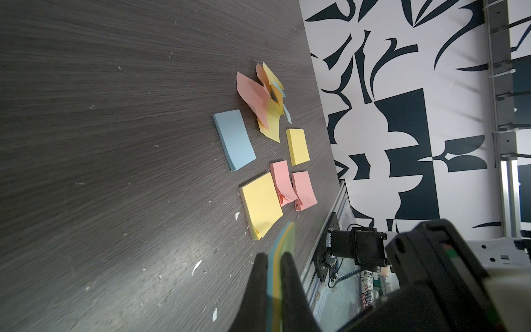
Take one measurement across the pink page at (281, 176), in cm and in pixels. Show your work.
Real size ≈ 7.4 cm
Edges: (277, 162), (289, 202)
Size in the image = sqrt((289 - 277)^2 + (202 - 162)^2) = 42 px
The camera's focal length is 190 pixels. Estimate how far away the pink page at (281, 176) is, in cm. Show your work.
Distance from the camera = focal length * real size / size in the image = 190 * 7.4 / 42 = 33.5 cm
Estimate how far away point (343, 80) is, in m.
0.679
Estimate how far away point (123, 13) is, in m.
0.173
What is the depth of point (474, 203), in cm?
58.5
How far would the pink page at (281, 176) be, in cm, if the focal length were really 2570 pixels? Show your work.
Distance from the camera = focal length * real size / size in the image = 2570 * 7.4 / 42 = 452.8 cm
